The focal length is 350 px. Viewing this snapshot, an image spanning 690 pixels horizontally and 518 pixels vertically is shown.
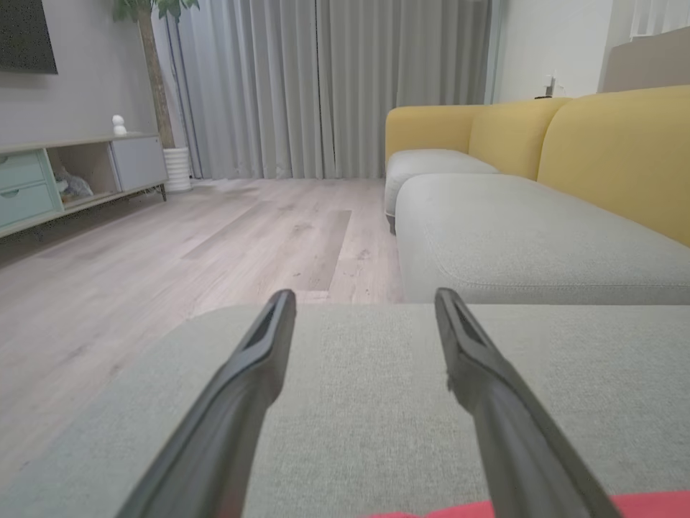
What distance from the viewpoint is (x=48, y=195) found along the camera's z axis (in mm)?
1787

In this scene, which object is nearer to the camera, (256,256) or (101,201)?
(256,256)

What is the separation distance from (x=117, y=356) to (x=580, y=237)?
3.806 feet

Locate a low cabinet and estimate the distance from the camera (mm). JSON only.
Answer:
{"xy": [14, 188], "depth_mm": 1612}

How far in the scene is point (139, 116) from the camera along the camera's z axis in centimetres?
291.5

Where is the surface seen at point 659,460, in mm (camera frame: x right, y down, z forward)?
(201, 129, 199)

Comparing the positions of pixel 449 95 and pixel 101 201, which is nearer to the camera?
pixel 101 201

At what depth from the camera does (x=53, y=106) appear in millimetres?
2172

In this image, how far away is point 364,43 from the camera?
3242mm

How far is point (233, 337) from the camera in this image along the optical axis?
387 millimetres

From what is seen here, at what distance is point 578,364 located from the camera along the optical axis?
0.291 m

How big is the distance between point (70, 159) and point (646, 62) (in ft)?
9.843

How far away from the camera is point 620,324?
1.166 ft

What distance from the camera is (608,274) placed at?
0.551 m

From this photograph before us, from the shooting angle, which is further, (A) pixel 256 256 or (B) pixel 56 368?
(A) pixel 256 256

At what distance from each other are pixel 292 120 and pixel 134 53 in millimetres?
1353

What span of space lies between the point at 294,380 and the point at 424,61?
3616 millimetres

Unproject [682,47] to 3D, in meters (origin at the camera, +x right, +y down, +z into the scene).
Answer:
(1.129, -0.713, 1.079)
